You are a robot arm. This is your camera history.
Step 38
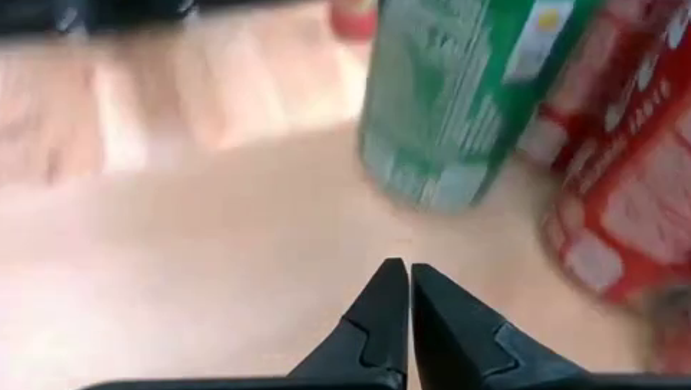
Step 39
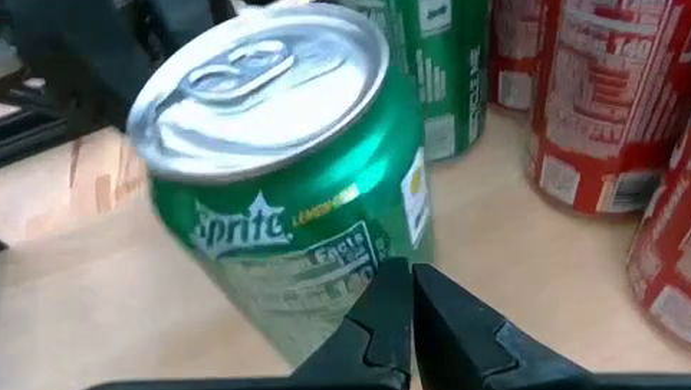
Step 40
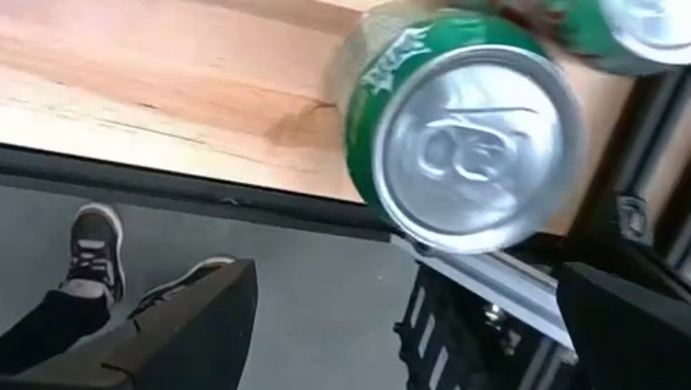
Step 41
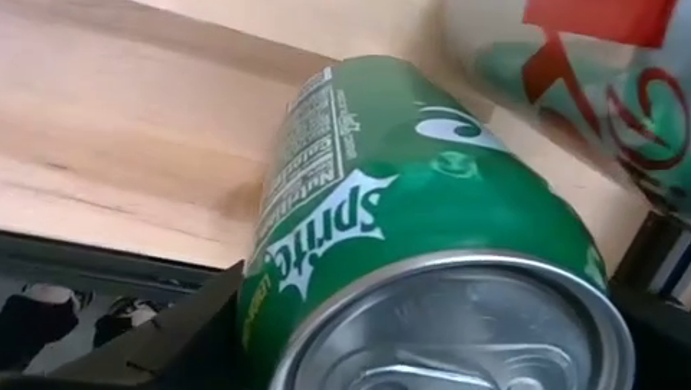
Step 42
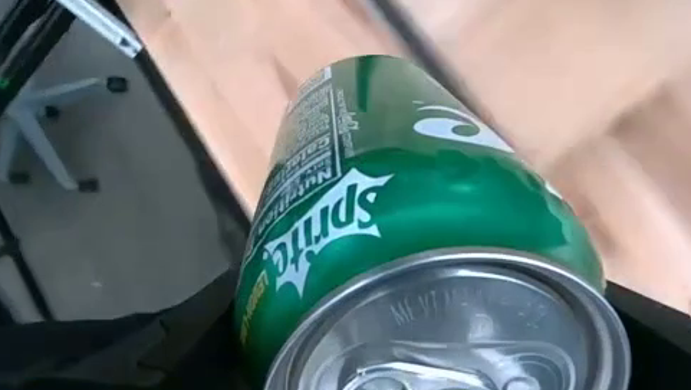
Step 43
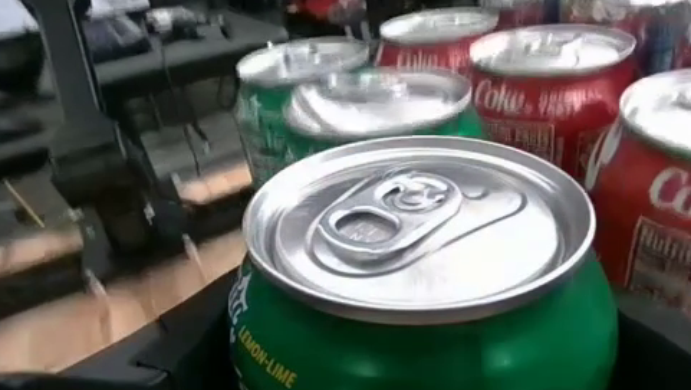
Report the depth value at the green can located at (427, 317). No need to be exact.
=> about 2 in
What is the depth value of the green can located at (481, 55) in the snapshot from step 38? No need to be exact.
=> about 5 in
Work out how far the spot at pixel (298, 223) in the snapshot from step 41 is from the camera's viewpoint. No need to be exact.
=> about 3 in
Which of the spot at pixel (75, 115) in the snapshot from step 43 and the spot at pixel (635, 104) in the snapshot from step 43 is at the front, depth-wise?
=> the spot at pixel (635, 104) in the snapshot from step 43
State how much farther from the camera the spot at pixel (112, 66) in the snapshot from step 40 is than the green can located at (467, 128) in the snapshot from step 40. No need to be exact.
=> about 4 in
